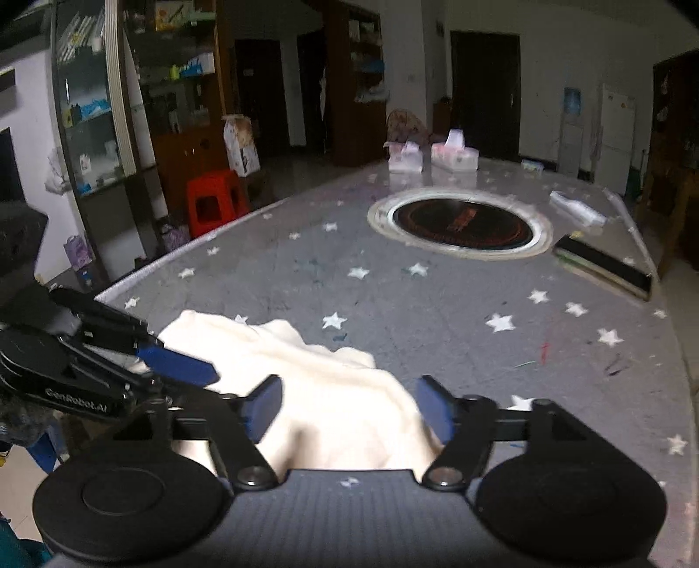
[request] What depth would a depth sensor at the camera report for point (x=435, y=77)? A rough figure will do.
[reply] 137 inches
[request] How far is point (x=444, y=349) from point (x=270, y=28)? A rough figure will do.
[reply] 204 inches
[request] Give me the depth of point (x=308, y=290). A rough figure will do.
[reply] 14 inches
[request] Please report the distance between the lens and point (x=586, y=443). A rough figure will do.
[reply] 2 inches
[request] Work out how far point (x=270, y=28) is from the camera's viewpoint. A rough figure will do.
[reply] 131 inches
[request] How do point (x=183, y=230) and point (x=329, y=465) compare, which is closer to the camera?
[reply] point (x=329, y=465)
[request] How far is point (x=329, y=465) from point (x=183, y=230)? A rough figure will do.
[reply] 77 inches
